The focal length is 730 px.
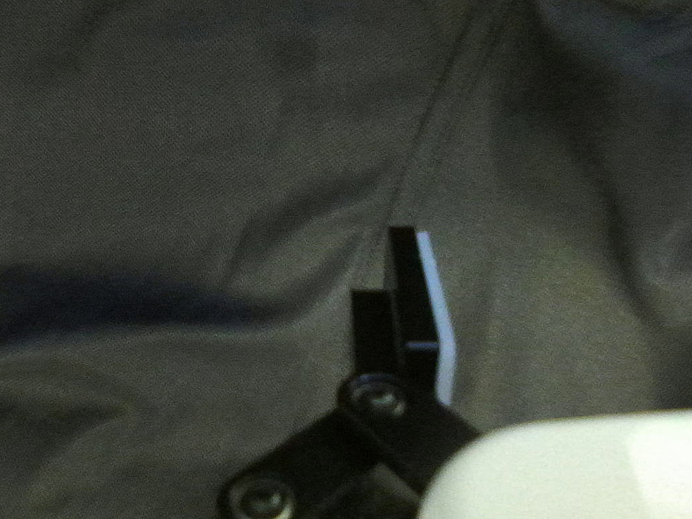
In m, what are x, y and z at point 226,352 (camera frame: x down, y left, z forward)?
(0.027, 0.035, 0.215)

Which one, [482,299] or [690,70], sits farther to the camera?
[482,299]

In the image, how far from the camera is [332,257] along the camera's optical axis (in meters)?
0.203

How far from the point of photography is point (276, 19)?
18.6cm

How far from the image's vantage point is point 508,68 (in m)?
0.179

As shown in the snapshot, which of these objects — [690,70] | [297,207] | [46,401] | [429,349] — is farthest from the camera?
[46,401]

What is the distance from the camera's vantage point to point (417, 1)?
17.9cm

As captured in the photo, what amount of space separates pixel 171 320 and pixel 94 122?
0.200ft

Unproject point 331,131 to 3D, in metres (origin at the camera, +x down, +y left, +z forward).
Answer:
(-0.034, 0.004, 0.193)

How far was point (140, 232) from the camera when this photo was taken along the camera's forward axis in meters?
0.216

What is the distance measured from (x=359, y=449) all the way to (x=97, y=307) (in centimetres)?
14.5

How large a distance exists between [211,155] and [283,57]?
3.4cm

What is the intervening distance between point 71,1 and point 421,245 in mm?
126

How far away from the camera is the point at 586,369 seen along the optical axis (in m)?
0.211

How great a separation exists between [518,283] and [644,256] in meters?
0.032

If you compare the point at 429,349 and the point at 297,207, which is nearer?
the point at 429,349

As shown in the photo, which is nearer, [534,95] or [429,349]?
[429,349]

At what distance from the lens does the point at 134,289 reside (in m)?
0.220

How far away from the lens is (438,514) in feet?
0.236

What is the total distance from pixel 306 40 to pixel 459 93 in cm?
4.1

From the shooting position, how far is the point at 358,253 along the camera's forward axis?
0.664 feet

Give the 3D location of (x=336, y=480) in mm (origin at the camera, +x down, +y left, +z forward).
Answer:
(29, 1, 96)

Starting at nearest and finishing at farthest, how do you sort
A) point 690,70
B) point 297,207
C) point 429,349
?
point 429,349, point 690,70, point 297,207
